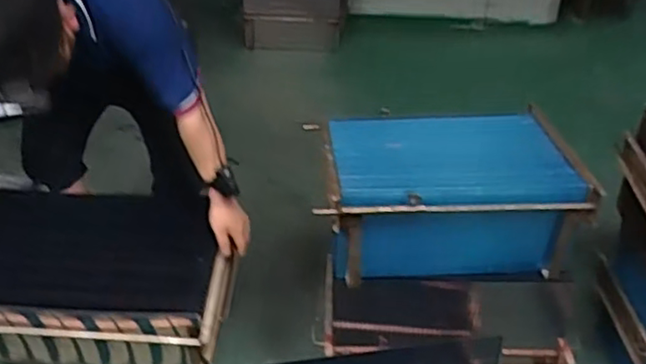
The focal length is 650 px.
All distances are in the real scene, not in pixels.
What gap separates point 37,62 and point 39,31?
0.05 metres

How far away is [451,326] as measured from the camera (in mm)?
1635

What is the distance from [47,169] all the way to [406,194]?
0.96 m

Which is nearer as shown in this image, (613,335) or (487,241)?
(487,241)

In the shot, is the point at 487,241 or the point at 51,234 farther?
the point at 51,234

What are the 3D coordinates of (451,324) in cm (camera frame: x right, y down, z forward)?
(32.2, 35.8, 163.9)

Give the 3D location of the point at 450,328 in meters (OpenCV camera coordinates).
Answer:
(0.319, 0.367, 1.634)

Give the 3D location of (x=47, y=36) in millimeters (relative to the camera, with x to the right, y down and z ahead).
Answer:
(-473, -251, 1121)

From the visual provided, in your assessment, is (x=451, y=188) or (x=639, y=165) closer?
(x=451, y=188)

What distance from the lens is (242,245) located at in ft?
4.95

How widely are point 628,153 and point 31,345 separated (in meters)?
1.51

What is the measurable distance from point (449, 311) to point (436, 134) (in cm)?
47.6

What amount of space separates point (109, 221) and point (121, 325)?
0.39m

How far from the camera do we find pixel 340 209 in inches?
49.34

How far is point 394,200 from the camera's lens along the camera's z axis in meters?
1.26

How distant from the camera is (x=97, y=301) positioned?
1699 millimetres

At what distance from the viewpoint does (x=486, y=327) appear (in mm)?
1603

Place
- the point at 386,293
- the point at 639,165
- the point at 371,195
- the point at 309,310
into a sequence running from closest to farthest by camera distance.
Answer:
the point at 371,195
the point at 639,165
the point at 386,293
the point at 309,310

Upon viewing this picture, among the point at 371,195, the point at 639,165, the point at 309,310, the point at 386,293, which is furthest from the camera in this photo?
the point at 309,310

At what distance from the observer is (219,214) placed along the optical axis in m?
1.48

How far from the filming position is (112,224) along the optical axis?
5.668 ft

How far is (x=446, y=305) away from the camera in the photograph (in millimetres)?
1642

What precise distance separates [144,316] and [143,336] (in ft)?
0.21
